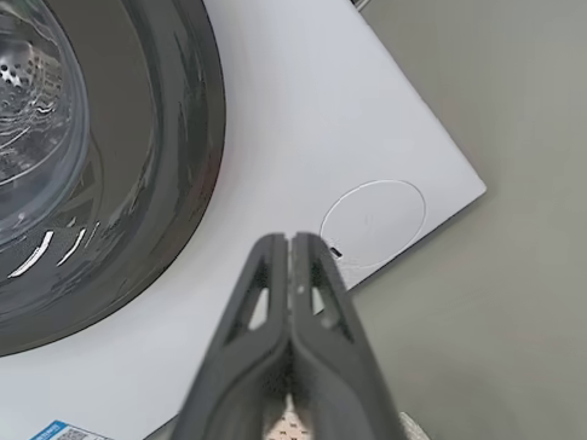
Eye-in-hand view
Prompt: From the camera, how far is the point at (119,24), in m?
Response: It's about 0.373m away.

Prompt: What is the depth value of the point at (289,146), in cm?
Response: Its depth is about 49.8cm.

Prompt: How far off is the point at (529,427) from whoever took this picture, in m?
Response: 0.456m from the camera.

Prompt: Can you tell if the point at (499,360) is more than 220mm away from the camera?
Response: Yes.

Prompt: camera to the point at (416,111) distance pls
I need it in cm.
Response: It's 50.8cm away.

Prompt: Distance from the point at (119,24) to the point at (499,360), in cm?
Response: Around 39.0cm.

